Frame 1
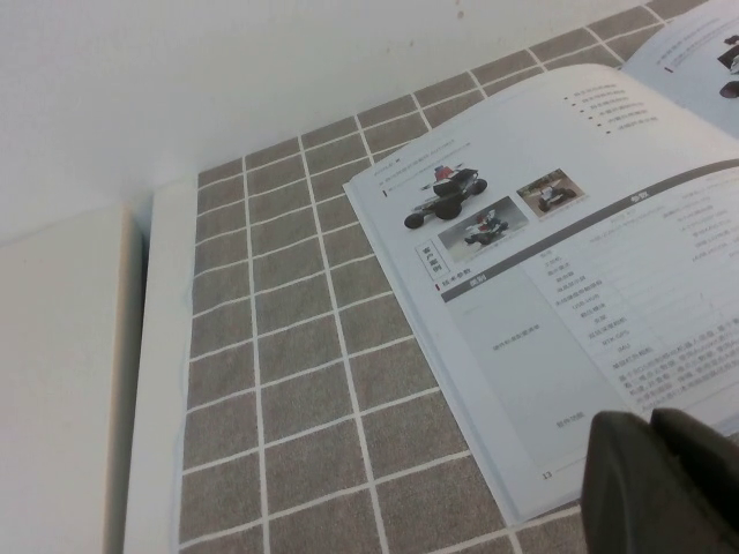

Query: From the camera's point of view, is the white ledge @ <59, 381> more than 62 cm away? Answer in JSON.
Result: {"value": false}
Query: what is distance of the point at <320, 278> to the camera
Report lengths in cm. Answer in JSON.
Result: {"value_cm": 43.8}
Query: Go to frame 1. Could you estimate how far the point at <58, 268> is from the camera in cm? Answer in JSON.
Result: {"value_cm": 55.4}
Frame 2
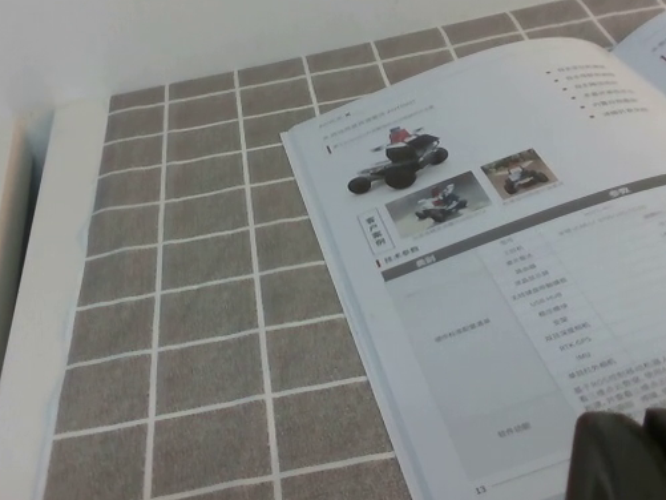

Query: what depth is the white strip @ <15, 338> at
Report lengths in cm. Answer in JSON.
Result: {"value_cm": 39.4}
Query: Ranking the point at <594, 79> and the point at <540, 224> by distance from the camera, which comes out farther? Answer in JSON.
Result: {"value": "point at <594, 79>"}
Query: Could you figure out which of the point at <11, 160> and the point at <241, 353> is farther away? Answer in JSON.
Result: {"value": "point at <11, 160>"}
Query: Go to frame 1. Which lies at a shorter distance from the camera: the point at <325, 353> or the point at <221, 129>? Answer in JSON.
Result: {"value": "point at <325, 353>"}
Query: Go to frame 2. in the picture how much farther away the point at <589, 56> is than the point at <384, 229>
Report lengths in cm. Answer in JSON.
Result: {"value_cm": 9.1}
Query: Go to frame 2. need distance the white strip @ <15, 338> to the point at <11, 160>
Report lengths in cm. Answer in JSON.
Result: {"value_cm": 19.4}
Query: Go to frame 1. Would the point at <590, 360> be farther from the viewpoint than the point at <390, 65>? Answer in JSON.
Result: {"value": false}
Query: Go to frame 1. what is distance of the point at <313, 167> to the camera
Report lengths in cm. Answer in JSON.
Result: {"value_cm": 55.2}
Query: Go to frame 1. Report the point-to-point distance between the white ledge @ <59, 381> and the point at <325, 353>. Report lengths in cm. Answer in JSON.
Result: {"value_cm": 18.2}
